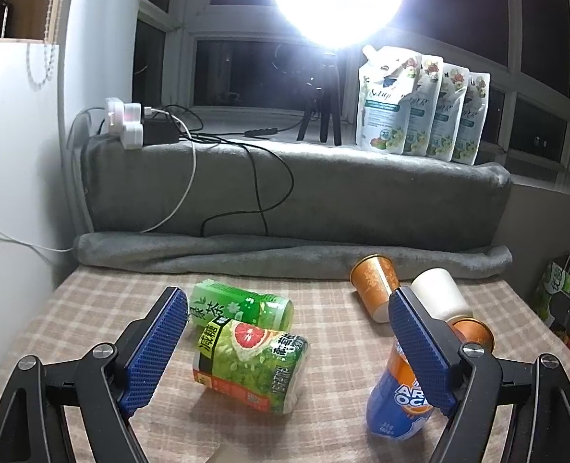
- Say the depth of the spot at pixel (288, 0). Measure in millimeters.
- The depth is 392 millimeters.
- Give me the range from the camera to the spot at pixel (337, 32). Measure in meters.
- 0.43 meters or so.
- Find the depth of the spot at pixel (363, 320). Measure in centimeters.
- Approximately 40 centimeters.
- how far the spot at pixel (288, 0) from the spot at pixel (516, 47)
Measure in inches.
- approx 56 inches
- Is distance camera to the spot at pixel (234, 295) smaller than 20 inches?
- yep
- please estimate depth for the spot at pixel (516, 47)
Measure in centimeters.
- The depth is 94 centimeters.
